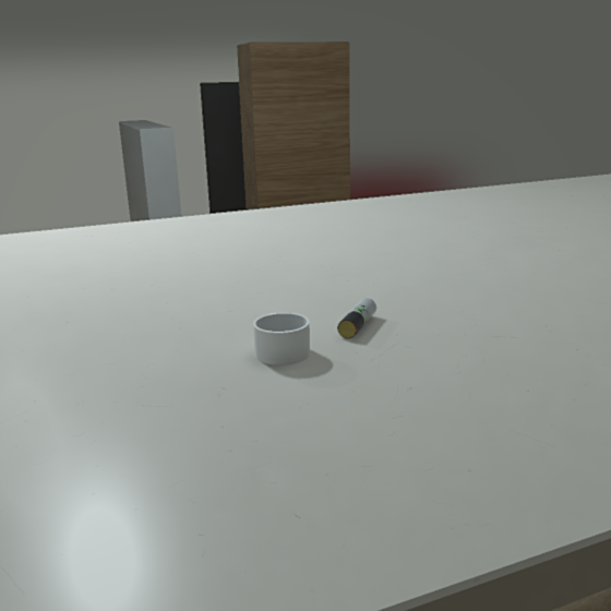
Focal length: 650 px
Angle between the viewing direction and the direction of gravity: 71 degrees
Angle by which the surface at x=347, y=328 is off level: 90 degrees
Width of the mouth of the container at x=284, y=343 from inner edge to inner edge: 34mm
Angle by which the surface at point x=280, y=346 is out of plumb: 0 degrees
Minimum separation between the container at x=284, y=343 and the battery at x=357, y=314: 28mm
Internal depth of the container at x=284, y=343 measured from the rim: 17mm
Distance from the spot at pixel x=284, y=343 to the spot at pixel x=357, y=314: 73mm
